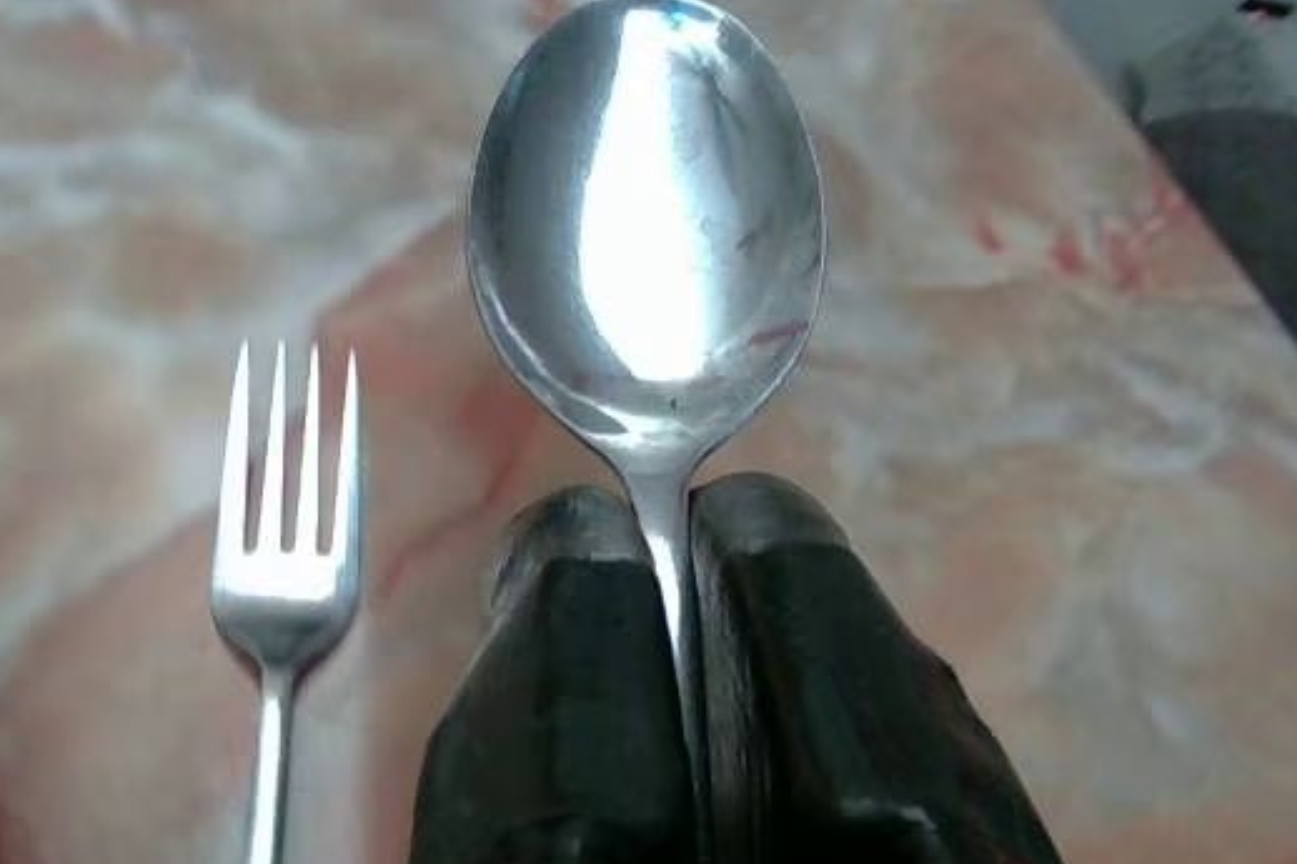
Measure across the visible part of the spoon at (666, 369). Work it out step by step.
True span ≈ 3.4 cm
Endpoints: (485, 321), (770, 397)
Apparent span = √((770 - 485)² + (397 - 321)²) = 295 px
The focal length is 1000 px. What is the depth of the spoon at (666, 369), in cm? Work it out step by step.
Depth = focal length · true span / apparent span = 1000 · 3.4 / 295 = 11.5 cm
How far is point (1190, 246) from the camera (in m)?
0.278
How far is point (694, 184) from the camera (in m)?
0.115
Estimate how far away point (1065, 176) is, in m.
0.288
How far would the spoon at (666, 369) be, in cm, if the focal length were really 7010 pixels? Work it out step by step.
Depth = focal length · true span / apparent span = 7010 · 3.4 / 295 = 80.8 cm
